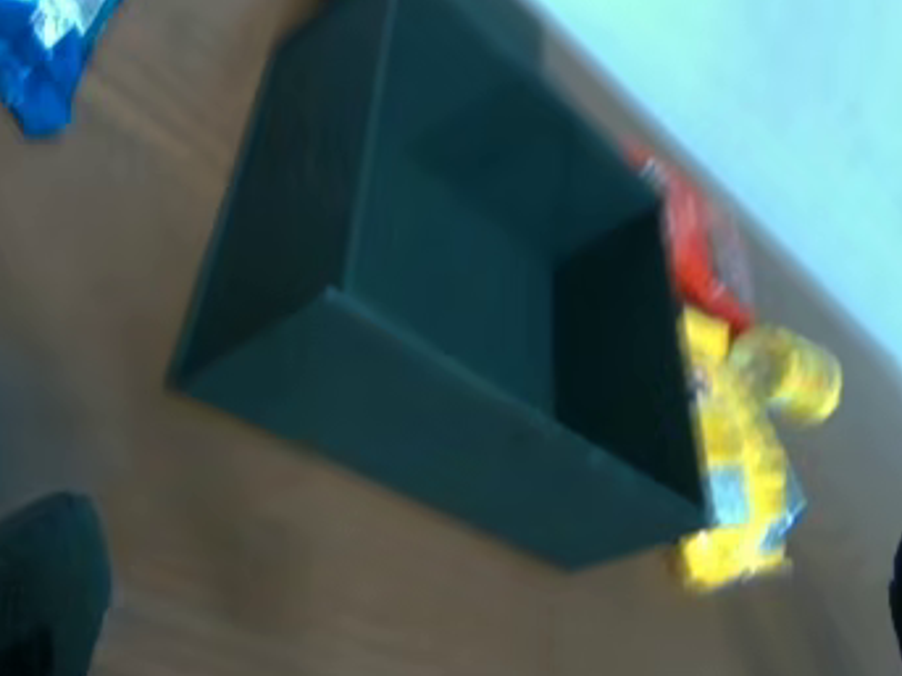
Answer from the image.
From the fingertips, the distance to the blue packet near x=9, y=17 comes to 0.219 meters.
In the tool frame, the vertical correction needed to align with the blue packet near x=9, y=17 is 0.023 meters up.
